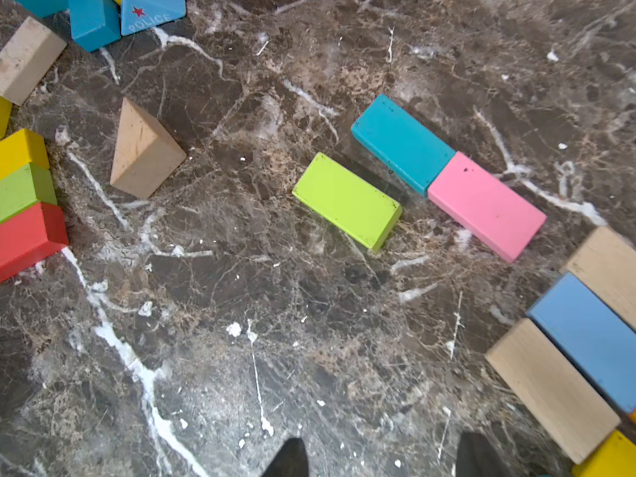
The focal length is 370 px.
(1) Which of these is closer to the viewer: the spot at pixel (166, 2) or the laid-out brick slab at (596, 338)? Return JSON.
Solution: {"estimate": "laid-out brick slab at (596, 338)"}
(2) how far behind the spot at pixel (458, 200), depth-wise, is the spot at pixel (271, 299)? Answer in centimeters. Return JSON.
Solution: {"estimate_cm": 3.9}
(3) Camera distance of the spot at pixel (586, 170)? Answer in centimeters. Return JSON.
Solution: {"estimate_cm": 19.1}
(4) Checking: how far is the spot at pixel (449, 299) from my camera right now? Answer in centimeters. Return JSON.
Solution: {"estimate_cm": 20.1}
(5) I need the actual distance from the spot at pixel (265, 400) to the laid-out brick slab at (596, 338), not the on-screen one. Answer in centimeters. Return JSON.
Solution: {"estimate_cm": 18.1}
